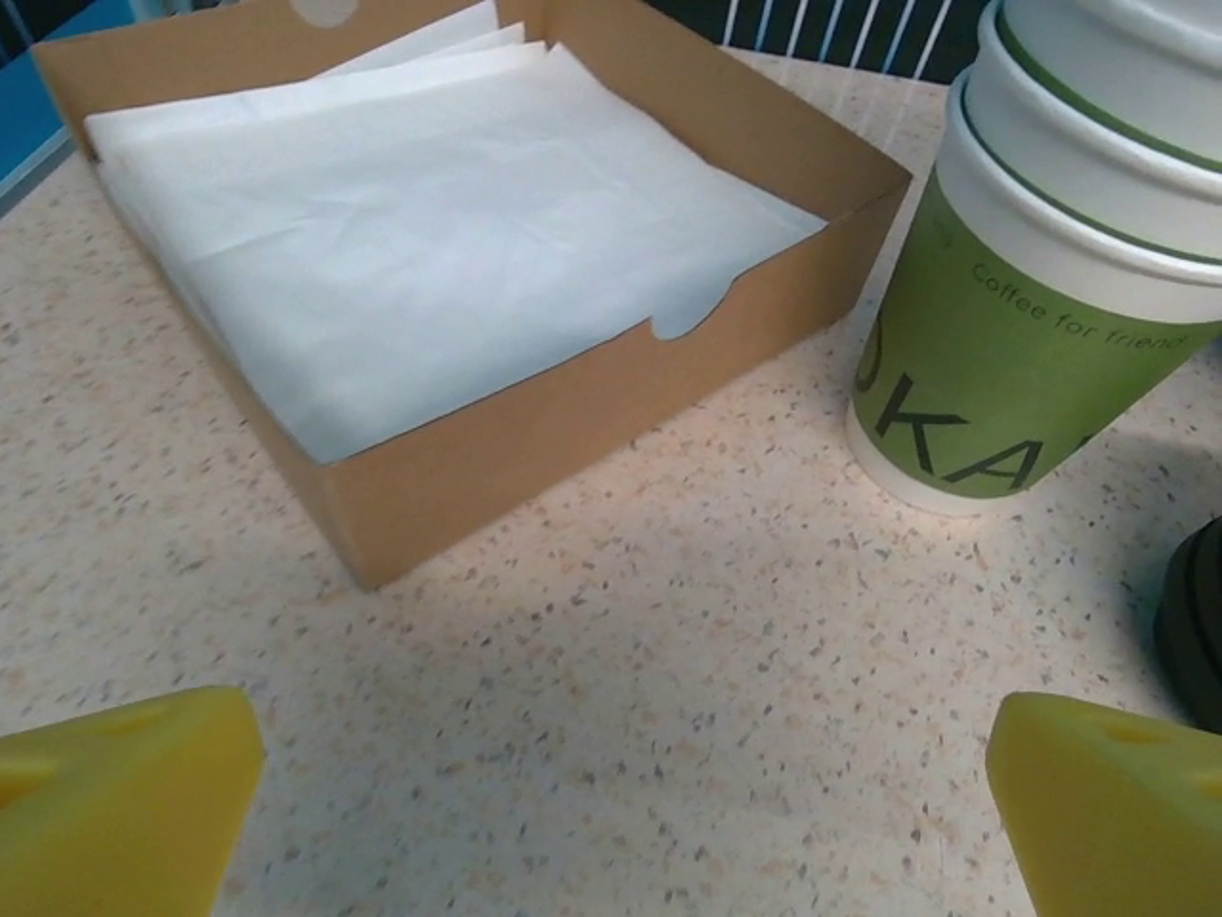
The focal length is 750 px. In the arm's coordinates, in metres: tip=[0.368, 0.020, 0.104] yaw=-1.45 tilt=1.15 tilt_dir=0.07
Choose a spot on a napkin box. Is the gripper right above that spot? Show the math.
Napkin box: at (573, 411)
Where the gripper would land: (570, 869)
Error right in the picture ≈ -0.007 m
Error up in the picture ≈ 0.102 m
Picture right, in the arm's axes = (cos(yaw), sin(yaw)) = (cos(-1.45), sin(-1.45)) = (0.121, -0.993)
Picture up, in the arm's axes = (-sin(yaw), cos(yaw)) = (0.993, 0.121)
Move = error right · picture right + error up · picture up = -0.007 · (0.121, -0.993) + 0.102 · (0.993, 0.121) = (0.100, 0.019) m
New position = tip + move = (0.368, 0.020) + (0.100, 0.019) = (0.468, 0.039) m
Distance to move = √(0.100² + 0.019²) = 0.102 m
Lined up (within 0.02 m)? 0.102 ≥ 0.02, so no
